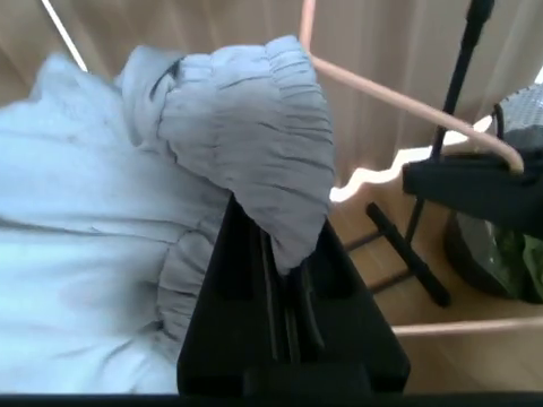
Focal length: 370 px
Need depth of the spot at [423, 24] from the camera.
~101.4 cm
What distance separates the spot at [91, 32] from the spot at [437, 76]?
~99.6 cm
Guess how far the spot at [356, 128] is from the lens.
~120.0 cm
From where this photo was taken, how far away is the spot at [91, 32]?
~66.4 cm
